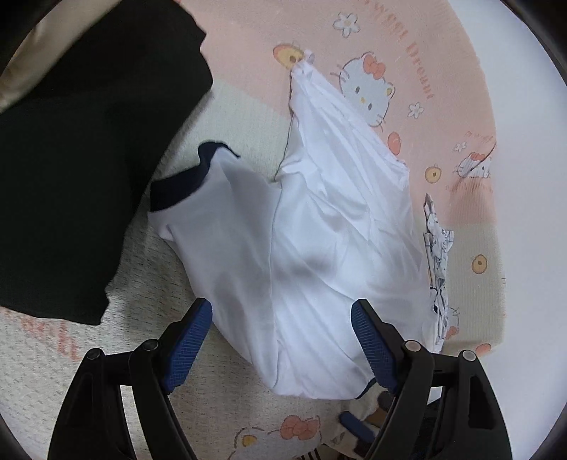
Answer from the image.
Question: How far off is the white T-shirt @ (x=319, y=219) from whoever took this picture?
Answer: 9.2 in

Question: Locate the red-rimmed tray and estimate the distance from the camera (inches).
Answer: No red-rimmed tray visible

